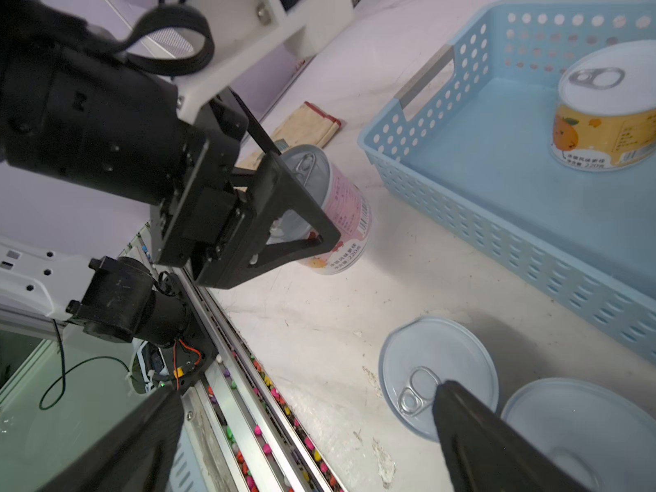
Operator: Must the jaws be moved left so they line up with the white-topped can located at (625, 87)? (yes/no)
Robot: no
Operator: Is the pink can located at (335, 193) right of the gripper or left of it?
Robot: right
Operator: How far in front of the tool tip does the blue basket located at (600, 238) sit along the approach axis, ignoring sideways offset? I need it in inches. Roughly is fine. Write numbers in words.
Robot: six inches
